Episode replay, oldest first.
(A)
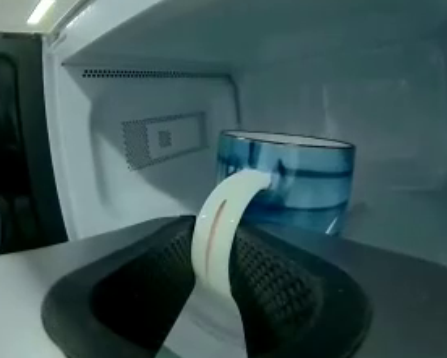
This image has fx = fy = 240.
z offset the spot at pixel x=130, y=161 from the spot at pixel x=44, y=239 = 5.4 cm.
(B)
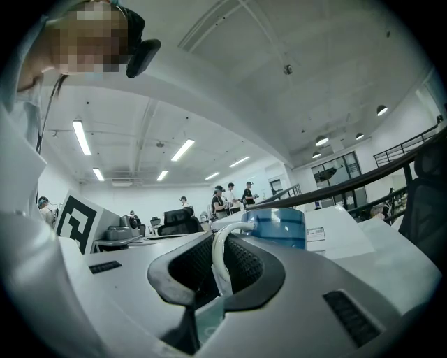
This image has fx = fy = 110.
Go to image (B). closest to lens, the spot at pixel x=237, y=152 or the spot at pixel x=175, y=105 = The spot at pixel x=175, y=105.
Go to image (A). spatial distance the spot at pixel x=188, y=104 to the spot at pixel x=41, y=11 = 475.0 cm.
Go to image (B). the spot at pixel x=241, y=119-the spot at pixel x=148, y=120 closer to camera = The spot at pixel x=241, y=119.
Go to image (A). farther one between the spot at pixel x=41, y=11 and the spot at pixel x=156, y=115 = The spot at pixel x=41, y=11.
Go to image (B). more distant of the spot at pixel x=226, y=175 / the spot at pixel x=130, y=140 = The spot at pixel x=226, y=175.
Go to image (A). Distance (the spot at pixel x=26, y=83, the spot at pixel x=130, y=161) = 12.3 cm.
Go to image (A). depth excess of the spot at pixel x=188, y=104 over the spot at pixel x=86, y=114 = 12.2 cm.
